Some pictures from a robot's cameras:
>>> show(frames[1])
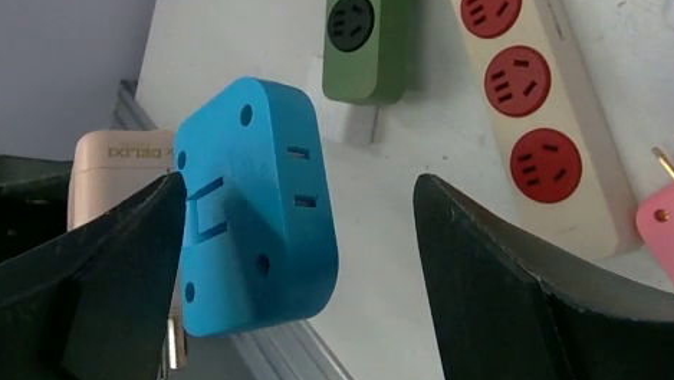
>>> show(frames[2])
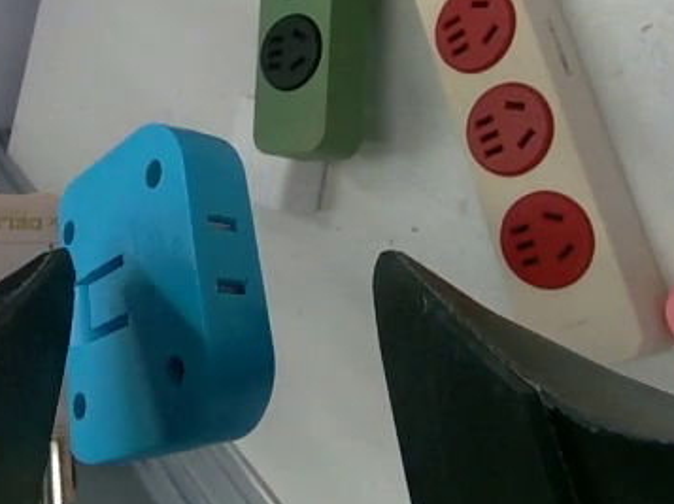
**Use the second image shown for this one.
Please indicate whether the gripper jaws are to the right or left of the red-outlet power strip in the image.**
Left

